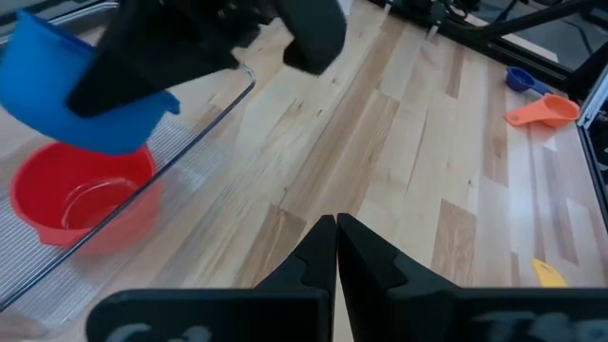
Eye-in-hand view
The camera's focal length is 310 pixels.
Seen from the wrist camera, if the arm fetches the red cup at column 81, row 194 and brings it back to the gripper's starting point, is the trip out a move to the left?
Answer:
yes
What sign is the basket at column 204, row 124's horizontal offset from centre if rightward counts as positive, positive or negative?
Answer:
negative
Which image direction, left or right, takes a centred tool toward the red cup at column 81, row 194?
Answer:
left
